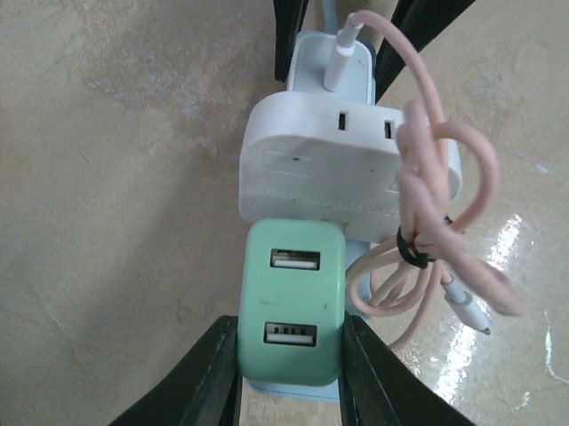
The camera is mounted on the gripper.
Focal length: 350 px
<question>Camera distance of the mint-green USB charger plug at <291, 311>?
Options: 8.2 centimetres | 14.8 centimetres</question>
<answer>8.2 centimetres</answer>
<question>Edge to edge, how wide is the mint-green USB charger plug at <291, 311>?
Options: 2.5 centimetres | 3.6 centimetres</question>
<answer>2.5 centimetres</answer>
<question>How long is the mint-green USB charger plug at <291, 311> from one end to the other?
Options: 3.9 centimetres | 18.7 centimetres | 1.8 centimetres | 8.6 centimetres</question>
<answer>3.9 centimetres</answer>
